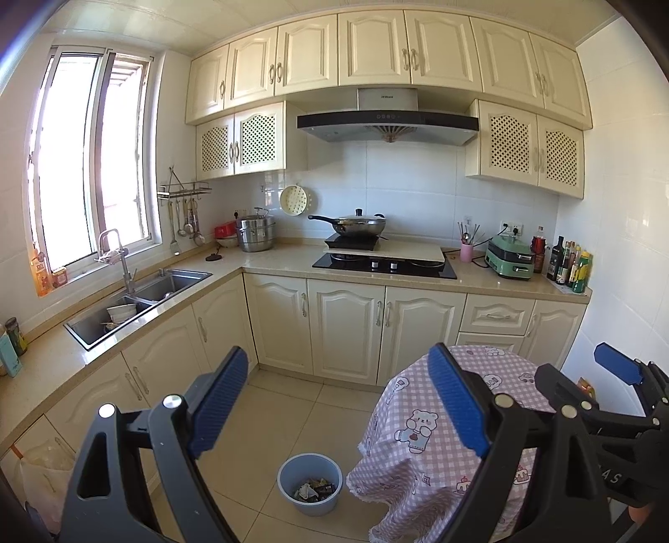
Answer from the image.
deeper of the spot at pixel <491, 310> and the blue bin at <310, 481> ... The spot at pixel <491, 310>.
the spot at pixel <187, 247> depth from viewpoint ... 1608 mm.
est. distance the spot at pixel <177, 367> to the blue bin at <310, 481> ... 781 mm.
the spot at pixel <503, 161> depth value ... 1060 mm.
measured depth of the spot at pixel <177, 367> ... 931 mm.
